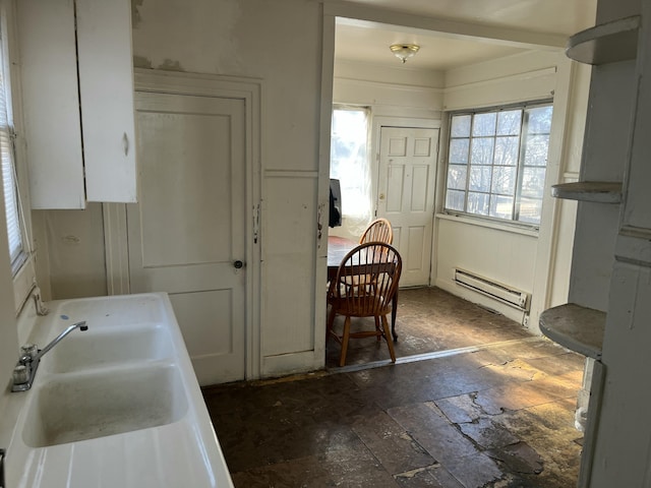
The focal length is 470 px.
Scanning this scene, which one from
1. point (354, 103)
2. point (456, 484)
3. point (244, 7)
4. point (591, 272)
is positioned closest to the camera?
point (591, 272)

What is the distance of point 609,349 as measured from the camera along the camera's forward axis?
1.05 m

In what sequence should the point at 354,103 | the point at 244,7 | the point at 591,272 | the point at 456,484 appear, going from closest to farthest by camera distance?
the point at 591,272, the point at 456,484, the point at 244,7, the point at 354,103

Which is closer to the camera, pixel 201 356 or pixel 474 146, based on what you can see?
pixel 201 356

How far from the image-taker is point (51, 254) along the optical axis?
2584 mm

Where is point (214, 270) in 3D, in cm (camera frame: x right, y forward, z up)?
(-72, 302, -17)

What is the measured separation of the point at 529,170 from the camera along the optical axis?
444cm

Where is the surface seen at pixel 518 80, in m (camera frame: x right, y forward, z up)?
(1.81, 4.41, 1.54)

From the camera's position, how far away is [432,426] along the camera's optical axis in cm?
272

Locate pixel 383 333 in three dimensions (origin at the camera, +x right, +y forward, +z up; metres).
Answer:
(0.45, 3.64, -0.70)

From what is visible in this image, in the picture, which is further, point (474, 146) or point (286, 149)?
point (474, 146)

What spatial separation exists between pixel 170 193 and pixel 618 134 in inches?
91.5

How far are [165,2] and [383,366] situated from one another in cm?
278

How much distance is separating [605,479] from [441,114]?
4899 millimetres

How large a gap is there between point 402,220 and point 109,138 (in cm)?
399

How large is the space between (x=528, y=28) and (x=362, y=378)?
286 cm

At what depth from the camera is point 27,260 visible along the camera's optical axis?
1.92 meters

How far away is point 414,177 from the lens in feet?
18.0

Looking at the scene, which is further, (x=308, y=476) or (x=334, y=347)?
(x=334, y=347)

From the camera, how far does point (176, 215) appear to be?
2.88 metres

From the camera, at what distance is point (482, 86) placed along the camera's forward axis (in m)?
4.84

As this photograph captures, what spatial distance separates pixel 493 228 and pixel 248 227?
2.86 m

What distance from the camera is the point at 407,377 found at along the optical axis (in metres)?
3.33
